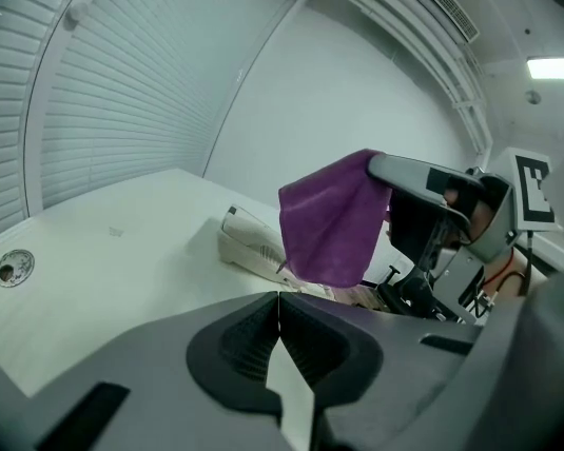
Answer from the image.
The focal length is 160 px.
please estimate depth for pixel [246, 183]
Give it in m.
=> 1.341
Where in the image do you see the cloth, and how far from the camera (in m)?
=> [330, 220], 0.174 m
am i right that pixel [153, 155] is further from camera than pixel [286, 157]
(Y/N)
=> N
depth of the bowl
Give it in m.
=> no bowl in this image
